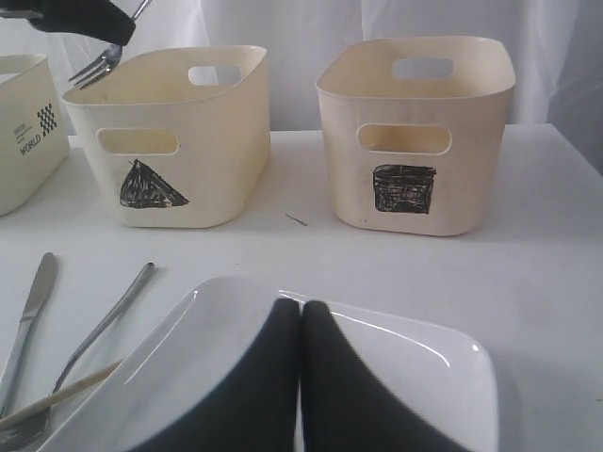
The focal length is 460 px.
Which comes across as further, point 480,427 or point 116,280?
point 116,280

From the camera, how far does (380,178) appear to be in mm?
404

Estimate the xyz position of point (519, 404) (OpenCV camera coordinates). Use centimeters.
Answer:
(13.1, 11.5, 27.9)

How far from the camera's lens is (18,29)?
709 mm

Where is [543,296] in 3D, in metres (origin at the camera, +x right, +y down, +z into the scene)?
(0.185, 0.065, 0.356)

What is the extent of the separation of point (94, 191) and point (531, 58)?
582mm

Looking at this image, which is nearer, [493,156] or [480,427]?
[480,427]

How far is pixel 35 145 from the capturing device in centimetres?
57.3

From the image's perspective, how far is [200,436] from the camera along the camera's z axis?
6.1cm

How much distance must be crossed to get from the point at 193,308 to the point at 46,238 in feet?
0.73

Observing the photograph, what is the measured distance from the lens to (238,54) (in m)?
0.58

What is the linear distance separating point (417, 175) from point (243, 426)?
0.35 m

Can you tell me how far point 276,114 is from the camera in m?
0.71

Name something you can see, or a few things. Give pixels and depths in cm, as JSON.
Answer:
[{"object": "large white plate", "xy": [404, 378], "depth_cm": 30.0}]

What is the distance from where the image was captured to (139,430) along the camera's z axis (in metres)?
0.28

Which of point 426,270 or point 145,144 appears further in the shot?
point 145,144

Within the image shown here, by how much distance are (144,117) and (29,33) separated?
0.46 m

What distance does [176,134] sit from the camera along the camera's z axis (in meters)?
0.40
